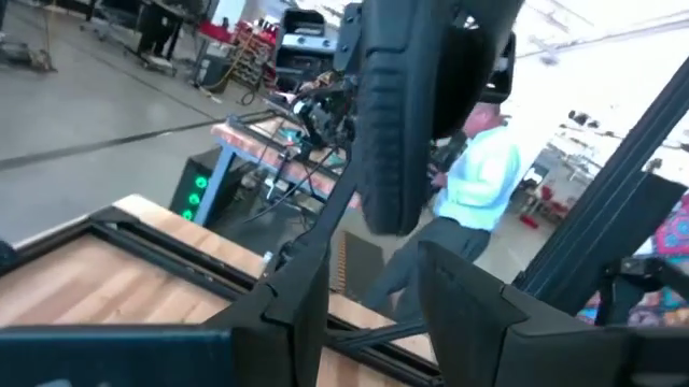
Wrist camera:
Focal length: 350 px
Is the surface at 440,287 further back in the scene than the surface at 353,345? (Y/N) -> N
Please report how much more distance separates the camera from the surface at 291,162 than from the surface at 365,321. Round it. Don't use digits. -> forty-five inches
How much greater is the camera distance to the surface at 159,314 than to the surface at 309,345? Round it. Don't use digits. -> nineteen inches
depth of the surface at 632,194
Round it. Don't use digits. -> nineteen inches
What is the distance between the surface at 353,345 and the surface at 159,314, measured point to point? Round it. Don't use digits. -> thirteen inches
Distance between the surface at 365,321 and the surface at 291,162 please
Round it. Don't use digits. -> fifty inches
